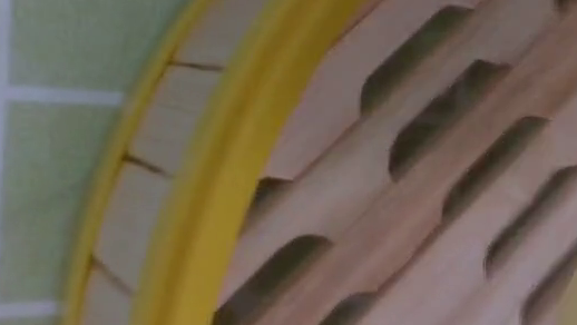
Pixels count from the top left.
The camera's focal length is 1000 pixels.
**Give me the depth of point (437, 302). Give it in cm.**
Point (437, 302) sits about 19.5cm away.

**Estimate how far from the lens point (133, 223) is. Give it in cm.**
17.1cm.

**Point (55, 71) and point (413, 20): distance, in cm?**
Looks like 6.8cm.

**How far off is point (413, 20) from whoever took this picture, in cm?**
I'd say 18.9cm.

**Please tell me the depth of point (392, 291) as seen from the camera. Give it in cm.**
I'd say 19.1cm.

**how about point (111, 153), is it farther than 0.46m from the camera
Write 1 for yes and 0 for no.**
0

